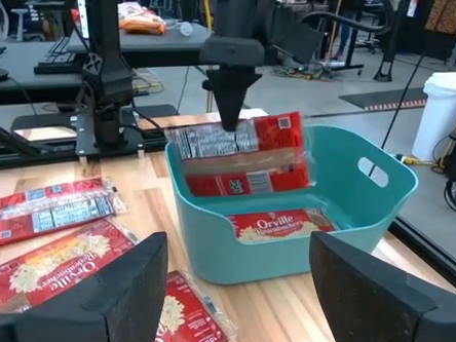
**From what you can see on screen, is the red popcorn bag near [239, 154] up or down from the basket near [296, 257]?**
up

**is the basket near [296, 257] sitting to the right of the fingers? Reply YES or NO.**
YES

**If the camera-carrying gripper advances 10 cm, do the fingertips stop short of the point even with the red popcorn bag near [239, 154]? Reply YES or NO.**
YES

